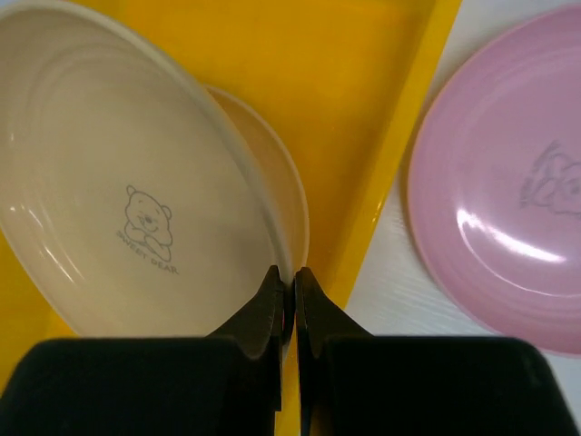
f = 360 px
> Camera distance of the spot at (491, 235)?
Approximately 0.230 metres
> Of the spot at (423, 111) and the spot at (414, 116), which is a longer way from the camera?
The spot at (423, 111)
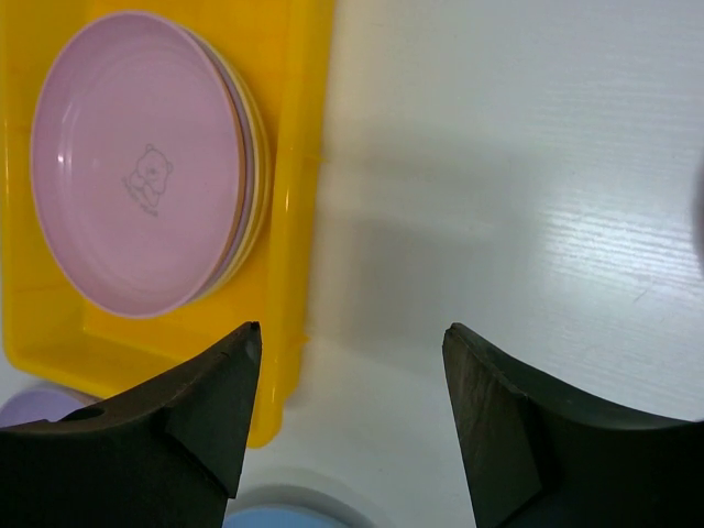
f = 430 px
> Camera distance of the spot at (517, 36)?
Approximately 0.247 metres
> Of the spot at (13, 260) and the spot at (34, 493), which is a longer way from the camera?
The spot at (13, 260)
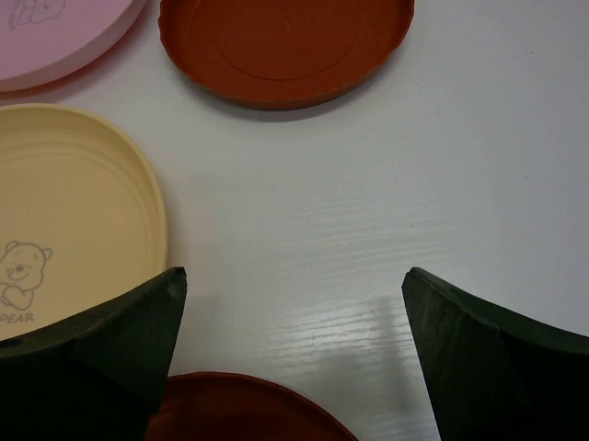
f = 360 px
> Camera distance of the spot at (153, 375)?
Approximately 0.114 metres
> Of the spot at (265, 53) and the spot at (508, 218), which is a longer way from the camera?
The spot at (265, 53)
